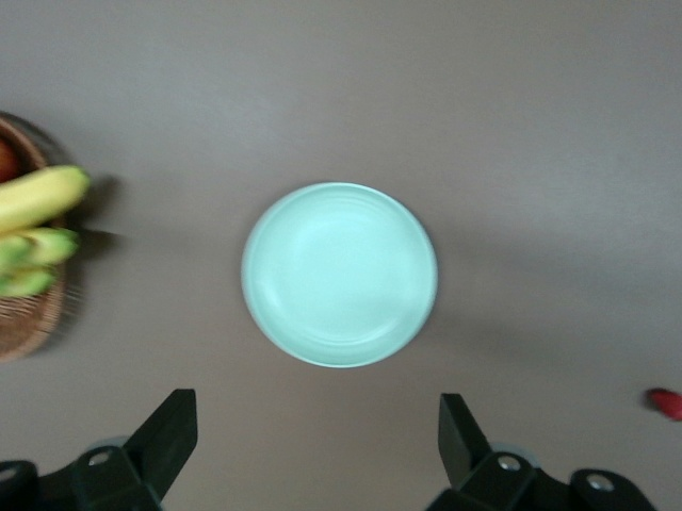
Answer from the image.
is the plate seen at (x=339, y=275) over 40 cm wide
No.
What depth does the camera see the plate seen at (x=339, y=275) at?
45.1 cm from the camera.
